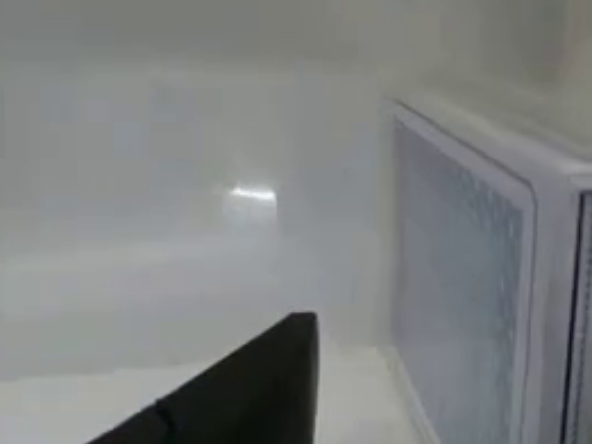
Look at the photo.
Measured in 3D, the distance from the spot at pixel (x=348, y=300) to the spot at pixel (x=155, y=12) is 8 centimeters.
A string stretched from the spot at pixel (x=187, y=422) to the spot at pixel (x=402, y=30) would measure 11 centimeters.
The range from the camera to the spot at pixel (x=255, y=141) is 16 centimeters.
